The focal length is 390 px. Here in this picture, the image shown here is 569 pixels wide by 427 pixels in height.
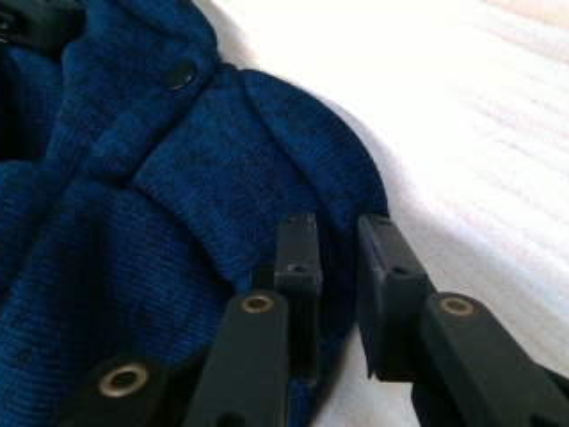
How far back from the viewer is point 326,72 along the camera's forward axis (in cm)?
13.3

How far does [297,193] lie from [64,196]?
0.06 meters

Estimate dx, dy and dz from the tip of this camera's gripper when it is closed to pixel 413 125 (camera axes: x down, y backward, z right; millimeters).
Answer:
(-34, -8, 29)

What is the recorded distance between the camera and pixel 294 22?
141mm

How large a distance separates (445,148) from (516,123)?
2.1cm

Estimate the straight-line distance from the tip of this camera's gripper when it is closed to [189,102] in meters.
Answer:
0.06

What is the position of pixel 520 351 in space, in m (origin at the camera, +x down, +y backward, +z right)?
(0.020, -0.055, 0.034)

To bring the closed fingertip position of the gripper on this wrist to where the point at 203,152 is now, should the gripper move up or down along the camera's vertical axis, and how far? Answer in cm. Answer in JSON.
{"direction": "up", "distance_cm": 2.3}

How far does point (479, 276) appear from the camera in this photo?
0.351 ft

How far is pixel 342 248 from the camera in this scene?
0.308 ft

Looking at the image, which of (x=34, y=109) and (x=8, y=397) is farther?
(x=34, y=109)

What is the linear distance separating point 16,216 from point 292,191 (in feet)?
0.20

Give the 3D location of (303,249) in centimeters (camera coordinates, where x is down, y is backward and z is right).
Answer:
(0.7, -7.8, 0.4)

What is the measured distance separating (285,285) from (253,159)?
0.04 m

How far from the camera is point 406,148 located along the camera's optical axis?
4.71 inches

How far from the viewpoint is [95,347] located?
84 millimetres

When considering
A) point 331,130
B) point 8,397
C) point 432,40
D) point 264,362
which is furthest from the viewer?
point 432,40

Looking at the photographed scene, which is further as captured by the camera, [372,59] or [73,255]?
[372,59]

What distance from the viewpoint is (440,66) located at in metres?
0.12

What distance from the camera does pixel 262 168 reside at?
0.10m

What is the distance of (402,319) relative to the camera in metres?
0.07

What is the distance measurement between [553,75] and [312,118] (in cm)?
7.4

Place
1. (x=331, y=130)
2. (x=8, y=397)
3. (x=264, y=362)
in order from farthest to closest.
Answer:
(x=331, y=130), (x=8, y=397), (x=264, y=362)

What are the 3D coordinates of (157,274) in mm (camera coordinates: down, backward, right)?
(14, -92, -30)

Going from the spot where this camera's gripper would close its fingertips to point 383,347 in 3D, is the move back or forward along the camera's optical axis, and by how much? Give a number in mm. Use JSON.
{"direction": "back", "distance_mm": 40}

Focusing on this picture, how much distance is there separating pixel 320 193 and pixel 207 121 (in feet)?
0.13

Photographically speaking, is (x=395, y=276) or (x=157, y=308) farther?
(x=157, y=308)
